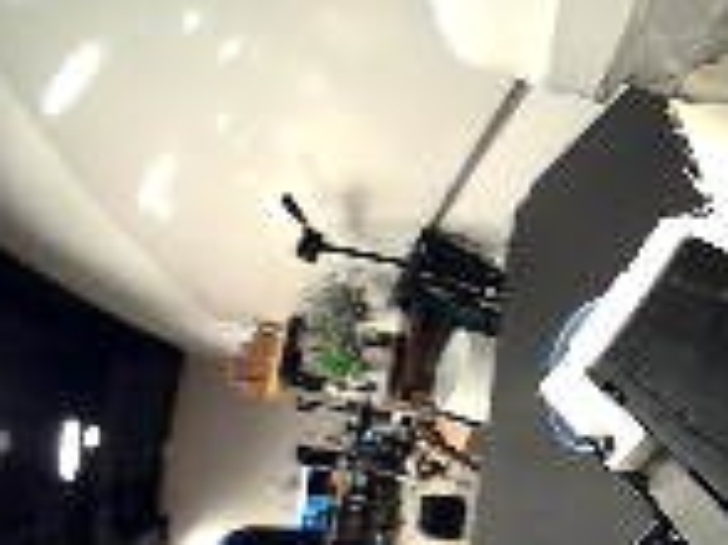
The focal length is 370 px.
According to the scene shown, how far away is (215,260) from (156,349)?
5332 millimetres

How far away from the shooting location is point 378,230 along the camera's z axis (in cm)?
122.0

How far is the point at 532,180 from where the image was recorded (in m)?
0.809

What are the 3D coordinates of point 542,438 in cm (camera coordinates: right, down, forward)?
(25.3, 23.7, 47.8)

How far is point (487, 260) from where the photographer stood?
1216mm

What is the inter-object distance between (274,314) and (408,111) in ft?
6.755

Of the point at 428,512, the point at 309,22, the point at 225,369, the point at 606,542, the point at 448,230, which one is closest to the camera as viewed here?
the point at 606,542

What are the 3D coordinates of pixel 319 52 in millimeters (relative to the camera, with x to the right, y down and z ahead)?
(-94, -401, 668)

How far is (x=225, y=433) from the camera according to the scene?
6245 mm

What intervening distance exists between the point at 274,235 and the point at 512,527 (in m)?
1.231

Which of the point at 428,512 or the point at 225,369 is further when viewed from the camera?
the point at 225,369

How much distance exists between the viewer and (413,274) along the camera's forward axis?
114.3 cm

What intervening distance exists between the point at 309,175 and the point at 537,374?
0.771m

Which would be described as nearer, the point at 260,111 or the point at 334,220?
the point at 260,111

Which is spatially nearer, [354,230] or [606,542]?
[606,542]

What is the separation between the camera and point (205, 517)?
227.08 inches

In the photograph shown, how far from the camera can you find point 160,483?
5.979 metres

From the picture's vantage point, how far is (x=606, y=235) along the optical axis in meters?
0.470

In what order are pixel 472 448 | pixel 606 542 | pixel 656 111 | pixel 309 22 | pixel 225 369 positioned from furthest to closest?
pixel 225 369
pixel 472 448
pixel 309 22
pixel 656 111
pixel 606 542

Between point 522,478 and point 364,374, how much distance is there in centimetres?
96.5

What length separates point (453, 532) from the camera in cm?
242.7

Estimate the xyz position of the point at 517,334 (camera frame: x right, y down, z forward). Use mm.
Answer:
(282, 110, 665)

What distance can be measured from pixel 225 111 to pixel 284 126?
148 mm
